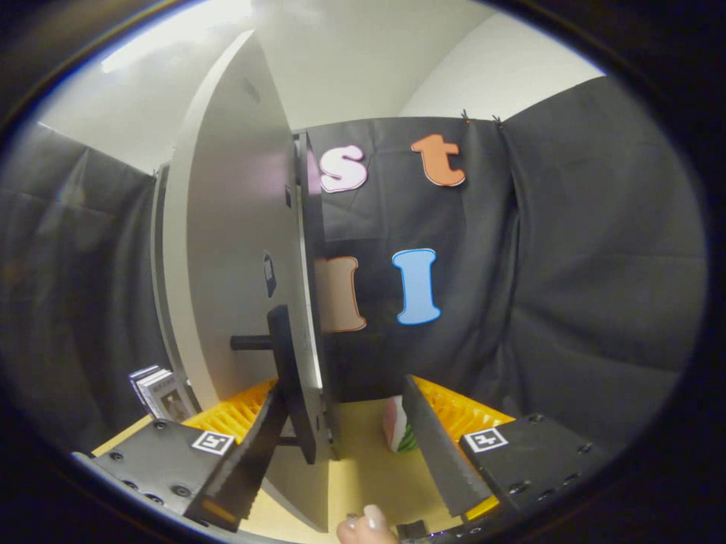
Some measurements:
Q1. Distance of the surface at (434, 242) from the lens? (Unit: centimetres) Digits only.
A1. 91.3

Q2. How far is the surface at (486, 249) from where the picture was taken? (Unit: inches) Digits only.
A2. 34.5

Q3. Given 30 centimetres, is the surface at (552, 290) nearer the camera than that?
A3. no

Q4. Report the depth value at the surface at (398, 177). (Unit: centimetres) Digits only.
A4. 90.7

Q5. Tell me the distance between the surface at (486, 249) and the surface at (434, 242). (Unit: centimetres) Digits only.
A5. 21.2

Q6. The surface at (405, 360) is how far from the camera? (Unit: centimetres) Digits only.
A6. 94.7

